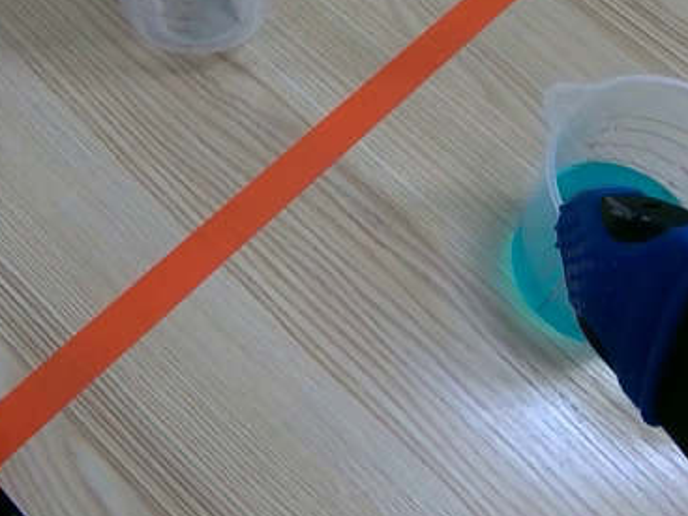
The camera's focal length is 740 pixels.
### please estimate depth for the spot at (137,2)
In inches, please. Round it.
12 in or so.

### Quick check: how far is the spot at (424,349) from the spot at (64,515)? In inches, please. Round it.
Roughly 6 in in a straight line.

### If you measured straight from the spot at (578,98) to the spot at (62,121) with a ruler, what would you get? In inches, please. Round it.
roughly 9 in

